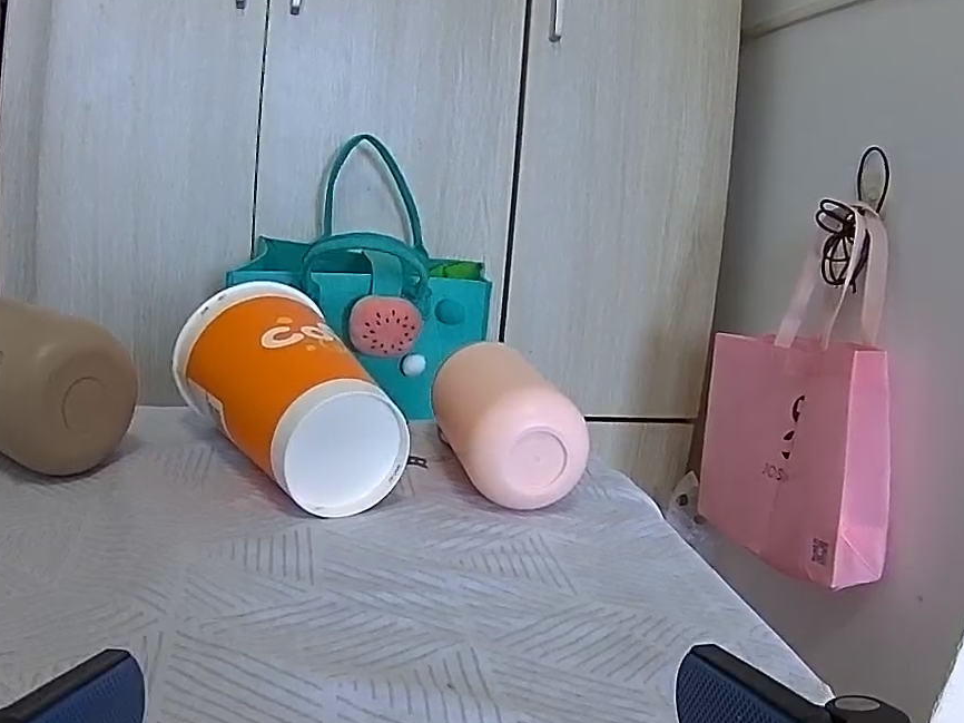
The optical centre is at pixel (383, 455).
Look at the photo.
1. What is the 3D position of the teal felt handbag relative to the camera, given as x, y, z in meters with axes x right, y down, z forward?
(-0.037, -0.223, 0.925)
